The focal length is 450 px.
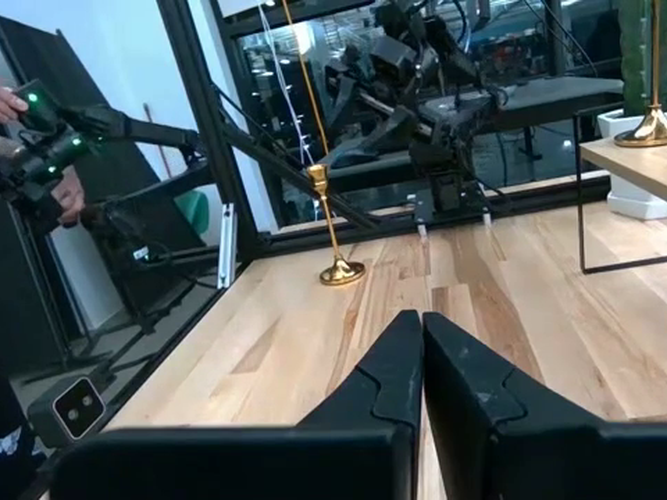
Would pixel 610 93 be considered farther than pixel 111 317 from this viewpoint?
No

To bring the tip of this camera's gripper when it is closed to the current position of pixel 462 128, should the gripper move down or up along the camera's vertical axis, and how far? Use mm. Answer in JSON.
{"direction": "up", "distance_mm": 210}

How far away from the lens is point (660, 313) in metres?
0.378

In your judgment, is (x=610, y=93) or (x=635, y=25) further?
(x=610, y=93)

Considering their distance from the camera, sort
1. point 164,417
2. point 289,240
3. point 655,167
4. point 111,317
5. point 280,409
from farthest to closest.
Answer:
1. point 111,317
2. point 289,240
3. point 164,417
4. point 280,409
5. point 655,167

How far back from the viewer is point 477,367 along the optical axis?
0.236 feet

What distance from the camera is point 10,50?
8.021 feet

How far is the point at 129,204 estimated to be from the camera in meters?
0.887

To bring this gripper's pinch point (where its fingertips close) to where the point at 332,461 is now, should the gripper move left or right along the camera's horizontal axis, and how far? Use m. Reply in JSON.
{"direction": "left", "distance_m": 0.023}

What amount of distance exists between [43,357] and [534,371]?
3.033 meters

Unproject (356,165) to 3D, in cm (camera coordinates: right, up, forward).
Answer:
(6.1, 21.1, 113.5)

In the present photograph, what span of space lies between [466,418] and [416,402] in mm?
10

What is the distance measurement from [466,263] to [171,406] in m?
0.384

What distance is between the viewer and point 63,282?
276.4 cm

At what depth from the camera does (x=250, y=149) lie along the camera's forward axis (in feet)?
2.503

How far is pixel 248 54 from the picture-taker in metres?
3.636

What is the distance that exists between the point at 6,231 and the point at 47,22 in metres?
1.321

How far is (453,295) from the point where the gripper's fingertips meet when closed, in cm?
42.6

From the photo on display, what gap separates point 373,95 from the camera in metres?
0.609

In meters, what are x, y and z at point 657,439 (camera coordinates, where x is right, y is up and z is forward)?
(0.025, -0.015, 0.032)

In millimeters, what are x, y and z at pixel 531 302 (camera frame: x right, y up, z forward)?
(211, -55, 457)

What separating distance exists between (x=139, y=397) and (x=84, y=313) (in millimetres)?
2742

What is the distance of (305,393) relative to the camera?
16.35 inches

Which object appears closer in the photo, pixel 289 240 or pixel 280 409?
pixel 280 409

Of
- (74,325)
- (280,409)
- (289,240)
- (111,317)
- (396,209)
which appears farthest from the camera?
(111,317)

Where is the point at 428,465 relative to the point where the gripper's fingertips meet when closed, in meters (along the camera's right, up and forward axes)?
(0.042, -0.129, 0.194)

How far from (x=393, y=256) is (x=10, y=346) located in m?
2.813
